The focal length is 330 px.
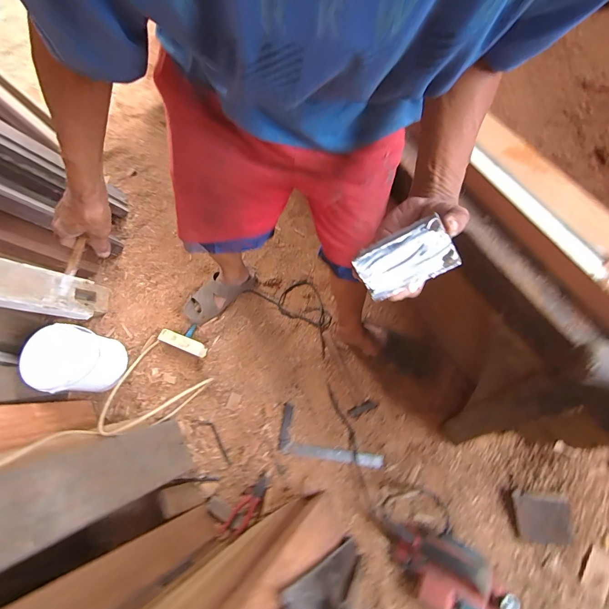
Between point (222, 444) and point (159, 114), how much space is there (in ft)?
5.146

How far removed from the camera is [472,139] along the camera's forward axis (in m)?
0.407

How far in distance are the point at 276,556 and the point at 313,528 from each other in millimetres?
179

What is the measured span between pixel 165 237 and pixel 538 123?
123.1 cm

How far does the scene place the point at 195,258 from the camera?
119.8 cm

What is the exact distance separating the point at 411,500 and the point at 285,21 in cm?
100.4

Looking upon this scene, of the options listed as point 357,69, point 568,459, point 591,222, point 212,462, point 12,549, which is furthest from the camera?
point 212,462

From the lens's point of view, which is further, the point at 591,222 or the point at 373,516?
the point at 373,516

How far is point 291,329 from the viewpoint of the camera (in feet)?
3.635

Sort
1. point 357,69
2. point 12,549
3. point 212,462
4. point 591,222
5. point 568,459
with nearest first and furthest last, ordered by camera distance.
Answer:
point 357,69, point 591,222, point 12,549, point 568,459, point 212,462

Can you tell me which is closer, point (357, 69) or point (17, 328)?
point (357, 69)

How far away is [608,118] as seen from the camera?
2.496ft

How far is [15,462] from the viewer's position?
603 millimetres

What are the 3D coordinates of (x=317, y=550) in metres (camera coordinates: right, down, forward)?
(0.026, 0.492, 0.652)

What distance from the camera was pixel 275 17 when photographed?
0.221 metres

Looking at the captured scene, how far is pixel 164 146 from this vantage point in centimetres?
148.1

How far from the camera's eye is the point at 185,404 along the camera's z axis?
3.237 ft

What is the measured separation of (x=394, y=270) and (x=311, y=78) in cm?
20.2

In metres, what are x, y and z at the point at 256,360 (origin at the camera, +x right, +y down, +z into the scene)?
(-0.152, 0.179, 1.039)

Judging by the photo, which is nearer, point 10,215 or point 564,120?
point 564,120

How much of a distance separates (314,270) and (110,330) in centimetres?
73.1

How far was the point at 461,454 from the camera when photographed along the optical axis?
34.87 inches

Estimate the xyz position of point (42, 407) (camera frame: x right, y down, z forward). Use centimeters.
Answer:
(-70.3, 27.6, 87.6)
